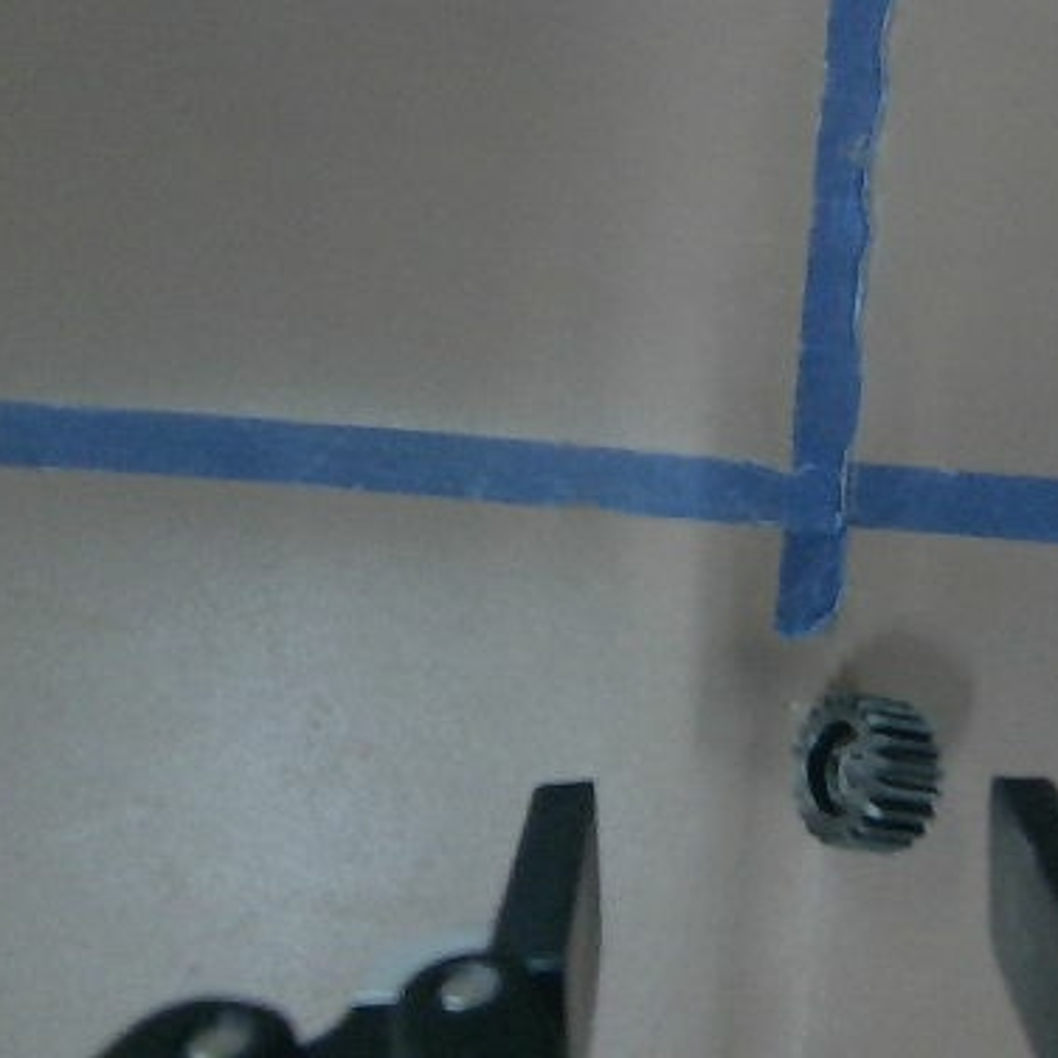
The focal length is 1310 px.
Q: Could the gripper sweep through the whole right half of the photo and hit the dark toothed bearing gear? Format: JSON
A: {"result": "yes"}
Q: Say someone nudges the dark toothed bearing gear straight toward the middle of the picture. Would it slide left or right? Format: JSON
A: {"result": "left"}
